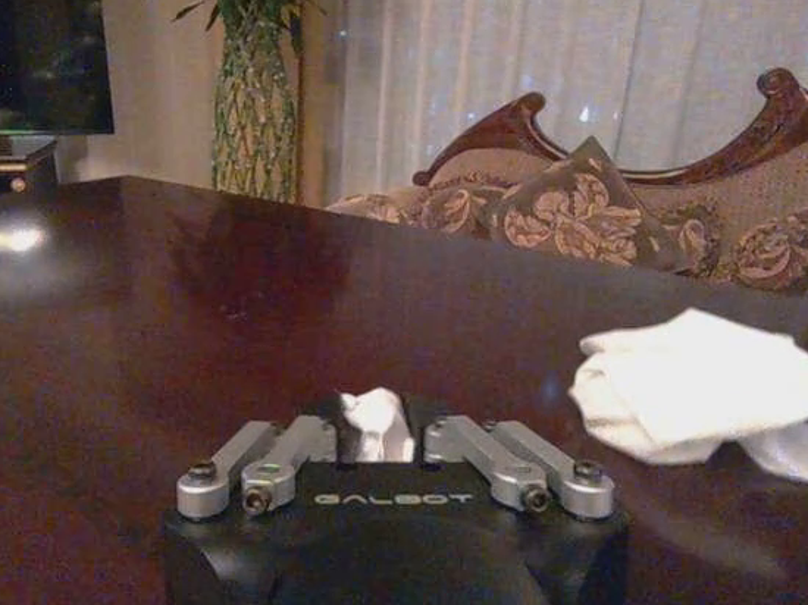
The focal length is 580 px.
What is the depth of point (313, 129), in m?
2.734
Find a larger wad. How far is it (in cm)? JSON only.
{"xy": [698, 383], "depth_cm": 20.2}
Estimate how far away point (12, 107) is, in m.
2.053
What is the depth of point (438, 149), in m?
2.488
